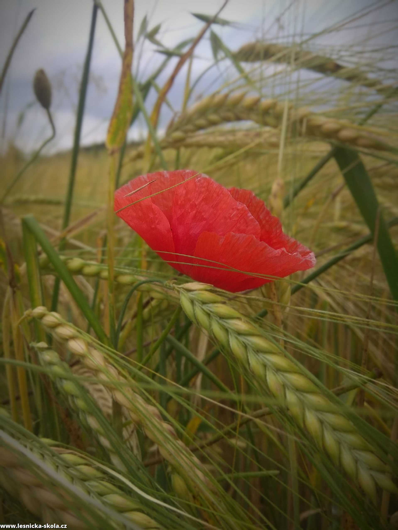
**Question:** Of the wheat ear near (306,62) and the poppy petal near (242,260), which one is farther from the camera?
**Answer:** The farther one is the wheat ear.

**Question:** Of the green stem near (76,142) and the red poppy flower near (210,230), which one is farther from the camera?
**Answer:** The farther one is the green stem.

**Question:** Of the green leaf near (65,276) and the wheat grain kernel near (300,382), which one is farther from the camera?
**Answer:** The farther one is the green leaf.

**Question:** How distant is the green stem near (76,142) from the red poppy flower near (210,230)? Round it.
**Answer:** They're about 10 cm apart.

